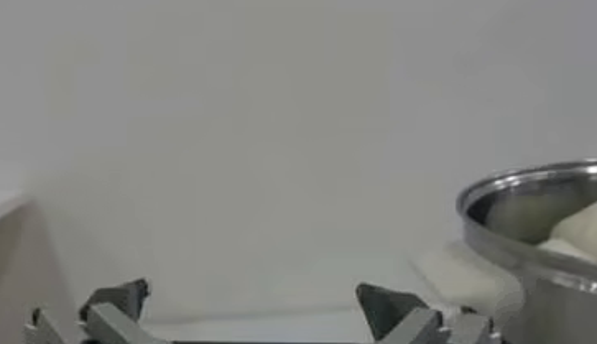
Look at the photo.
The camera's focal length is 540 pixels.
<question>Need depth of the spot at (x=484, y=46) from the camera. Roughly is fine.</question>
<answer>That's 70 cm.</answer>
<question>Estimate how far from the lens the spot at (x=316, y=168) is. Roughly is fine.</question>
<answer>It's roughly 71 cm from the lens.</answer>
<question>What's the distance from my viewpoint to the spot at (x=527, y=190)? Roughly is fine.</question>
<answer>Roughly 48 cm from the viewpoint.</answer>
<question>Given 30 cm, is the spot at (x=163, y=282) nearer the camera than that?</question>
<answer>no</answer>
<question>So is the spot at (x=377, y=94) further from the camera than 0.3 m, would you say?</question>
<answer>yes</answer>
